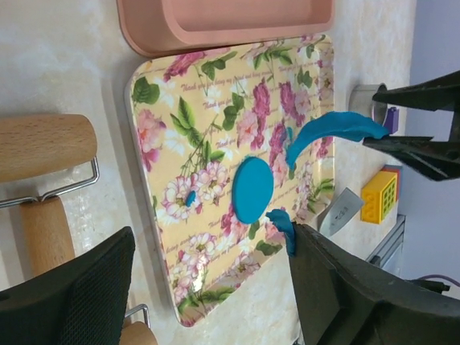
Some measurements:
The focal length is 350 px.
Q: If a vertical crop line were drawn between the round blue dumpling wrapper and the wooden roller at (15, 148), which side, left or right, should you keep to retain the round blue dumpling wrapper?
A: right
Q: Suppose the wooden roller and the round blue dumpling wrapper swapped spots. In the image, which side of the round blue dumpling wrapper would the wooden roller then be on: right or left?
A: right
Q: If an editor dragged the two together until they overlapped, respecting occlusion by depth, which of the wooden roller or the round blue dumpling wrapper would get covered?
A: the round blue dumpling wrapper
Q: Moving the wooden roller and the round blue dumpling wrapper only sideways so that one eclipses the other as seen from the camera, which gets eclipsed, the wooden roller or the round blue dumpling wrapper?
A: the round blue dumpling wrapper
